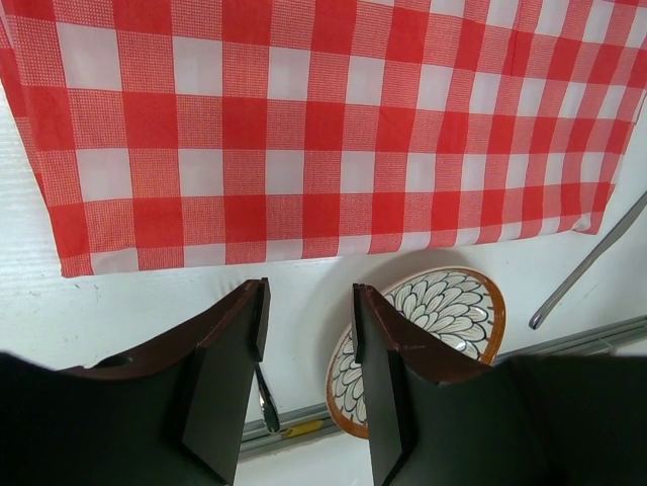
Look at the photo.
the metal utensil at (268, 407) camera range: 38.0 centimetres.
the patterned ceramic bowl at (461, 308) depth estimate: 41.7 centimetres.
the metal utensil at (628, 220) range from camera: 48.7 centimetres.
